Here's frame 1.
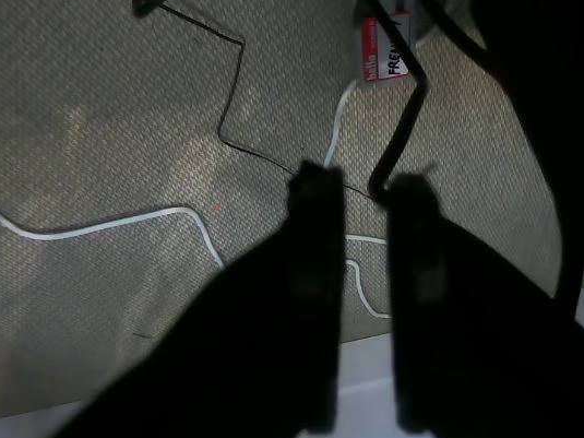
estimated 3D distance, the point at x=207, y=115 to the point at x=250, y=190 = 12.8 cm
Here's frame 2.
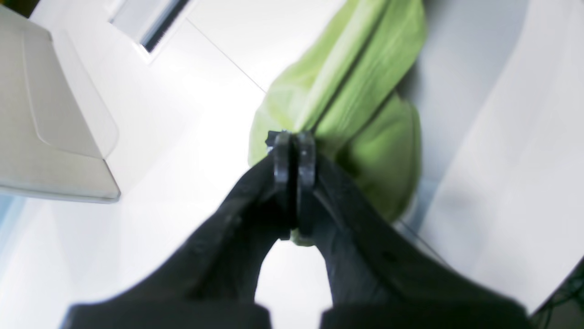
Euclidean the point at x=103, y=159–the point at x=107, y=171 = 3.4 cm
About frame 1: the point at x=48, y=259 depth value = 85.7 cm
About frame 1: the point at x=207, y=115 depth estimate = 73.0 cm
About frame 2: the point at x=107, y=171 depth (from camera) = 46.0 cm
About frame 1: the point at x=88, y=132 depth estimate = 73.0 cm
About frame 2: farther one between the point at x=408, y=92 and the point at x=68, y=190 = the point at x=68, y=190
